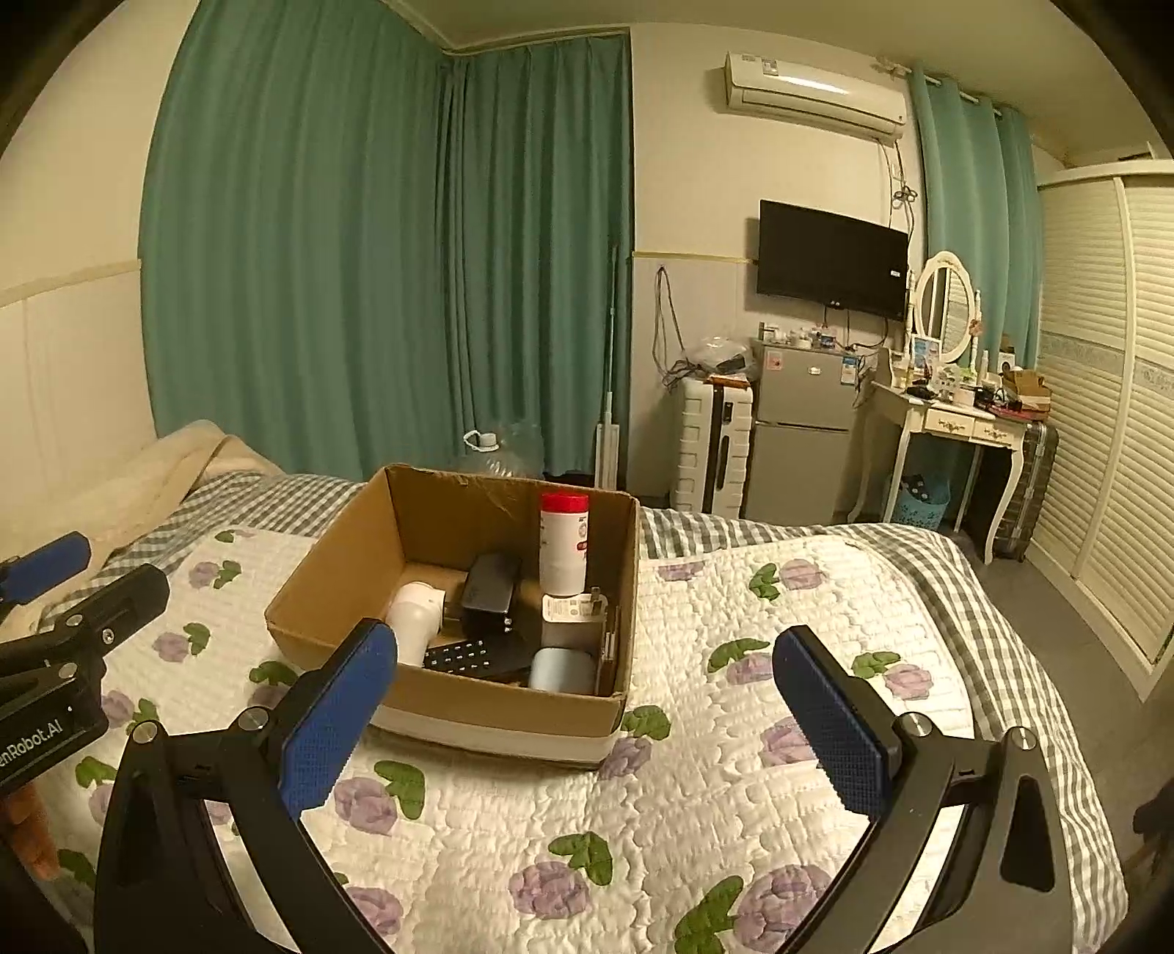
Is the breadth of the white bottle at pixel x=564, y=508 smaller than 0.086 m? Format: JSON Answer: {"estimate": true}
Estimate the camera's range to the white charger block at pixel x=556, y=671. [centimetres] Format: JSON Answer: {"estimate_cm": 31.2}
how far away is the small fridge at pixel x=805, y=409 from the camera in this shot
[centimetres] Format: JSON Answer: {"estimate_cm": 156.1}
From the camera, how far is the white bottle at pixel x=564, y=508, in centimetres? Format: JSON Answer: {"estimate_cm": 32.9}
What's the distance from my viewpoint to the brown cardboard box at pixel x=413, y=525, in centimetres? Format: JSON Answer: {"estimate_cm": 39.0}
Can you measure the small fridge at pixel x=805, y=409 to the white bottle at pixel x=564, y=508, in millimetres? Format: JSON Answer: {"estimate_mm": 1528}
